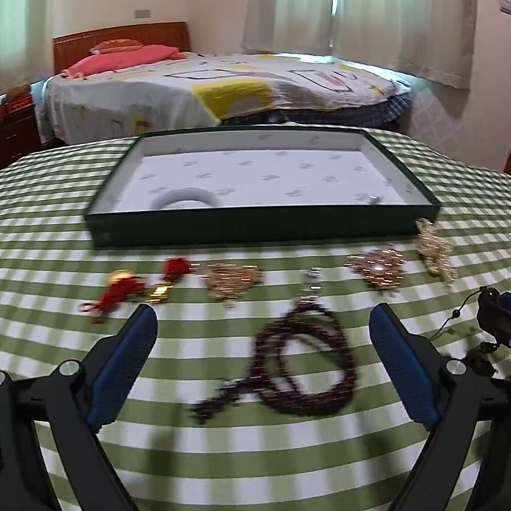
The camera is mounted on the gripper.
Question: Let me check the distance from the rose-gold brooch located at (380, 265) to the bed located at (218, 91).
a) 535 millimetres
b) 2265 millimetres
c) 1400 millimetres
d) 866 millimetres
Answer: a) 535 millimetres

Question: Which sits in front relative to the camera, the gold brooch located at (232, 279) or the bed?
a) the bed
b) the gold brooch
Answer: b) the gold brooch

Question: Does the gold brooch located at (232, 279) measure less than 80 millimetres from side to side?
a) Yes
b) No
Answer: a) Yes

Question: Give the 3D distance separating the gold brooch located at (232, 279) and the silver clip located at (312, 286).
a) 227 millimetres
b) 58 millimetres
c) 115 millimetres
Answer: b) 58 millimetres

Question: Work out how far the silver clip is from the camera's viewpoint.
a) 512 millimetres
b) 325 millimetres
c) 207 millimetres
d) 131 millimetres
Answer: c) 207 millimetres

